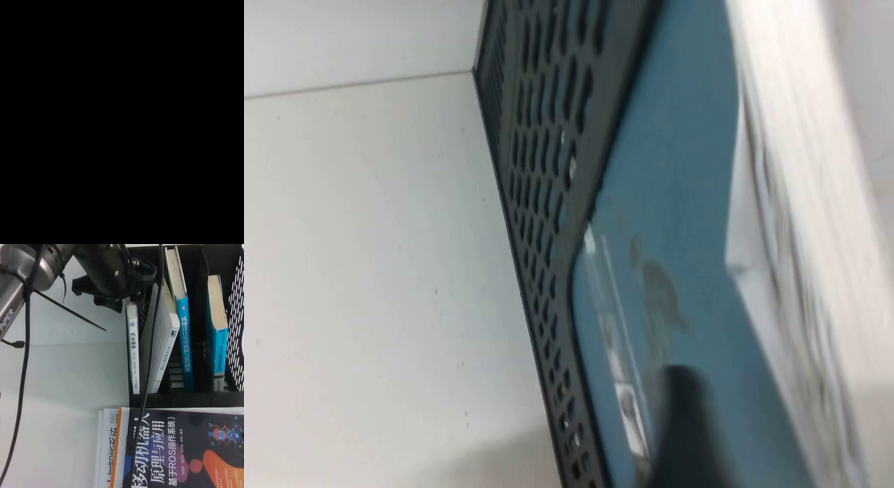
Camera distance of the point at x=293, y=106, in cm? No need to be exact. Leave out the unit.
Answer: 37
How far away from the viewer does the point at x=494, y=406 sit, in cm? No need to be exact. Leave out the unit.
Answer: 37
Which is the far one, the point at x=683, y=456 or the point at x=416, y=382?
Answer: point at x=416, y=382
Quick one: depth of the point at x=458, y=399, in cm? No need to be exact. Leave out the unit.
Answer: 37
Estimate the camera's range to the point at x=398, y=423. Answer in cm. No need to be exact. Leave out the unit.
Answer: 36
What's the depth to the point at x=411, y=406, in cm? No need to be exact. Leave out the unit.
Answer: 37
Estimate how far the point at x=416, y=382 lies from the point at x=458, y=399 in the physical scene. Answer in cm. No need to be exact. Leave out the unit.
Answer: 3
